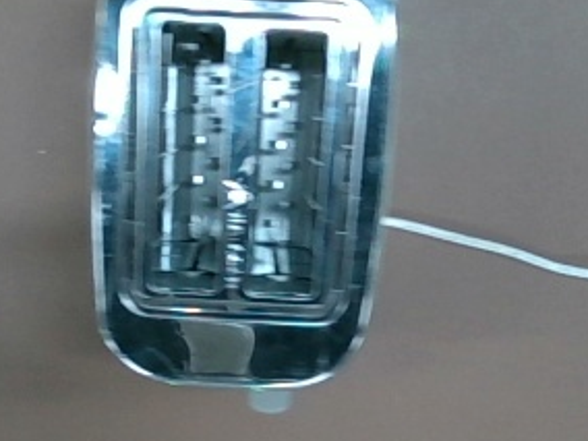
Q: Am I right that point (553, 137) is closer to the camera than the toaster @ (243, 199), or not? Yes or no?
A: no
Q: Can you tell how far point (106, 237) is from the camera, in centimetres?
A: It's 42.2 cm away.
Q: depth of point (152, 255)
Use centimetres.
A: Somewhere near 42.6 cm.
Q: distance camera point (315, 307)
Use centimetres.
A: Looks like 43.3 cm.
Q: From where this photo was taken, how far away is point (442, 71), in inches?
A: 23.4 in.
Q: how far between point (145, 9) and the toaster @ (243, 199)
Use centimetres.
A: I get 10.6 cm.
